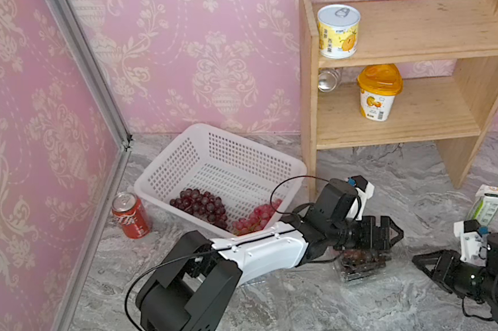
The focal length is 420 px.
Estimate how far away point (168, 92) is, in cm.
115.0
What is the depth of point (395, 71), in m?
0.910
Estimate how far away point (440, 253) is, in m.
0.822
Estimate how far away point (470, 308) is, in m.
0.910
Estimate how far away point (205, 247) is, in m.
0.547
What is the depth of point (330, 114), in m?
0.985
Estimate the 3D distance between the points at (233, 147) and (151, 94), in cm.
28.2
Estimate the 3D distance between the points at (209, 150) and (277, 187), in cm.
38.9
